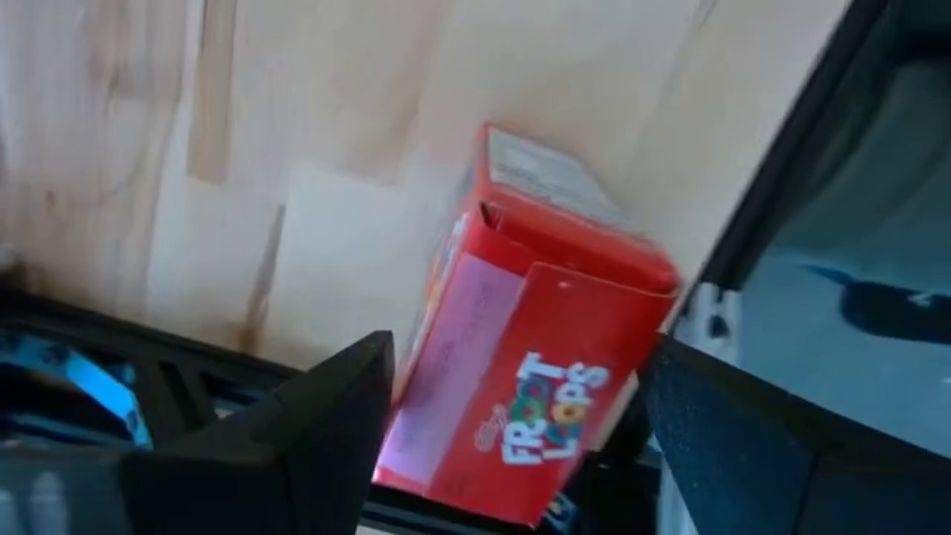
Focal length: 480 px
<question>I want to know the distance between the gripper fingertips and the red cereal box seen at (557, 349).</question>
<answer>1.5 cm</answer>
